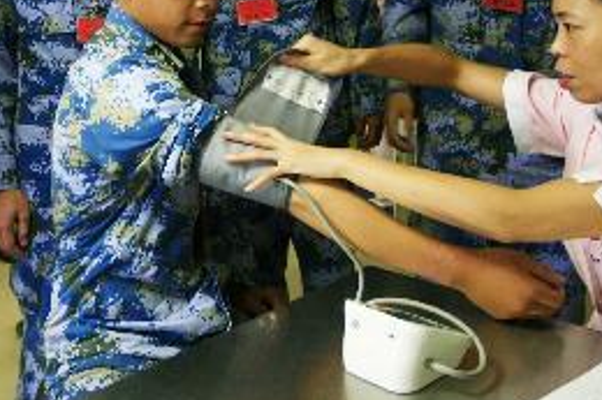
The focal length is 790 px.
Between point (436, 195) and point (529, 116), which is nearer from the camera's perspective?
point (436, 195)

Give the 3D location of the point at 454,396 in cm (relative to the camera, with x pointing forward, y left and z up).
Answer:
(115, -20, -26)

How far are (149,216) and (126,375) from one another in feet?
0.86

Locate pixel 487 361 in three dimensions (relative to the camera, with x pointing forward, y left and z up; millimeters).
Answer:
(1239, -267, -232)

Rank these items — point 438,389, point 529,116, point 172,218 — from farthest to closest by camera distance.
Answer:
1. point 529,116
2. point 172,218
3. point 438,389

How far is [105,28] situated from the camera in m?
1.40

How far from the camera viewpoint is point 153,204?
1.35 m

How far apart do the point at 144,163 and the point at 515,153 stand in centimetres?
133

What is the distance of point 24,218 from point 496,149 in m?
1.32

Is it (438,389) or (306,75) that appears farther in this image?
(306,75)

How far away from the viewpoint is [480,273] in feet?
4.42

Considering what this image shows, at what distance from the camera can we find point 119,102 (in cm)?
128

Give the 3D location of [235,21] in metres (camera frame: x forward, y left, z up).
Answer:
(2.18, 0.19, 0.50)

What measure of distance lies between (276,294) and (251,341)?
822mm

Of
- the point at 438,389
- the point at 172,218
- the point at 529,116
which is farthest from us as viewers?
the point at 529,116

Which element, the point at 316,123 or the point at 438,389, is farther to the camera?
the point at 316,123

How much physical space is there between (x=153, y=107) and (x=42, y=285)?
35.1 inches

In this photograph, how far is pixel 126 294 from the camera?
1.35 metres

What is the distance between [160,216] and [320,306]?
0.33 m

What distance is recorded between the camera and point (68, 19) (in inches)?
77.2

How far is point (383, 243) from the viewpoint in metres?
1.31

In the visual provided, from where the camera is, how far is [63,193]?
1361 millimetres

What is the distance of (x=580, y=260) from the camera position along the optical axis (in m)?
1.58
